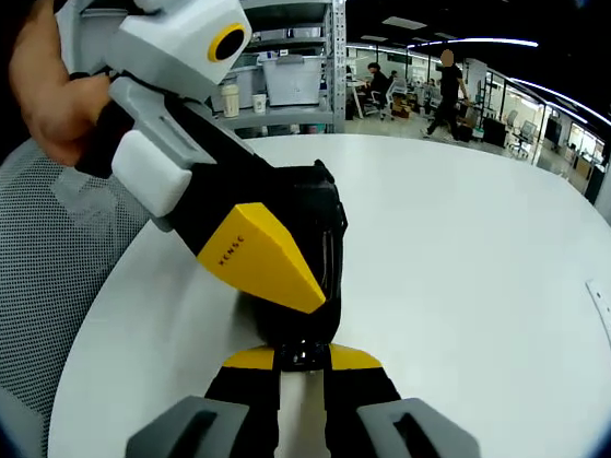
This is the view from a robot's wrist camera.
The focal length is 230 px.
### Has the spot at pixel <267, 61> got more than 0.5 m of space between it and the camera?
Yes

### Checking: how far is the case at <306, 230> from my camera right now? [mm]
106

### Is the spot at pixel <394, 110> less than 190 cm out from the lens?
No

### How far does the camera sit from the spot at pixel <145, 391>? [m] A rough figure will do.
0.09

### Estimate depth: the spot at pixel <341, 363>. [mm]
84

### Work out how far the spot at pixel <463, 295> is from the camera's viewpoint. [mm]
147

